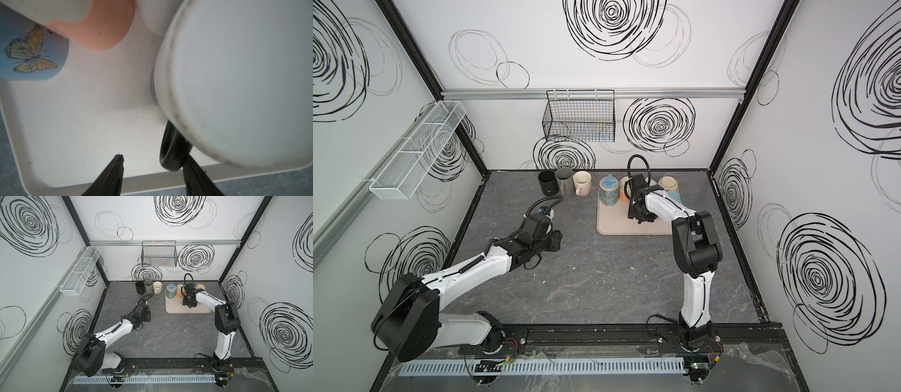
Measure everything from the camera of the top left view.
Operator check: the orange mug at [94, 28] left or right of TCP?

left

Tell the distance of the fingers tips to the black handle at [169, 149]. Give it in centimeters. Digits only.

2.1

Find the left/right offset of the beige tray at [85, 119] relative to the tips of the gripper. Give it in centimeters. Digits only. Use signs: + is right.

-8.8

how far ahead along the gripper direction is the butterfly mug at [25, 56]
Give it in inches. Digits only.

1.6

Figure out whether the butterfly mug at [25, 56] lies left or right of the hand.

left

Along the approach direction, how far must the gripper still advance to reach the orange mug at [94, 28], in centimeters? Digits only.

4.6

